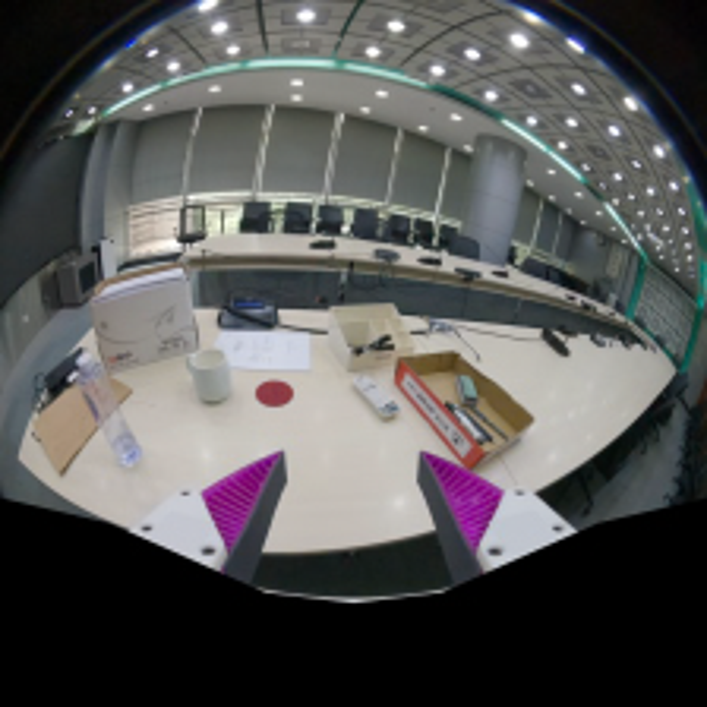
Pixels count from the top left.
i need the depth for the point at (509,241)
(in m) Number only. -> 4.07
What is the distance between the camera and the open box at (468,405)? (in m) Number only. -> 0.68
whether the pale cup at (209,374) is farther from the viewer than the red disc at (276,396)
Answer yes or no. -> no
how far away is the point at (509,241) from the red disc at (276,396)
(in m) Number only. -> 4.98
